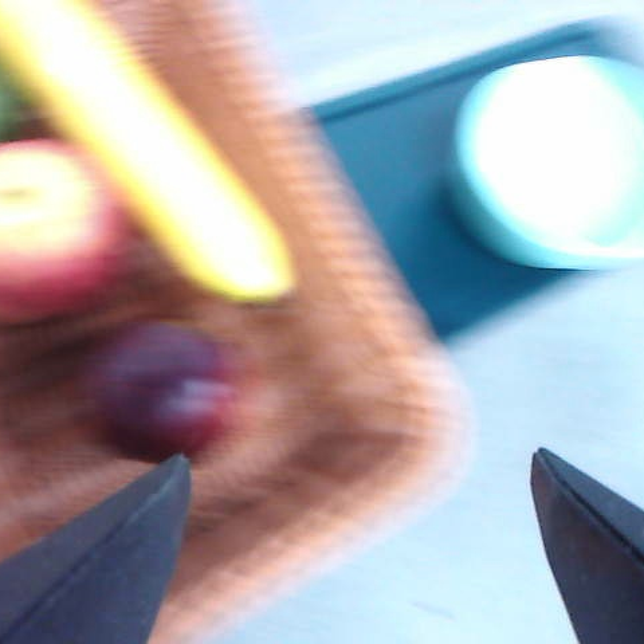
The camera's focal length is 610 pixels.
Q1. Is the plum near (167, 389) within a radius of 0.2 metres around the gripper fingertips? (yes/no)
A1. yes

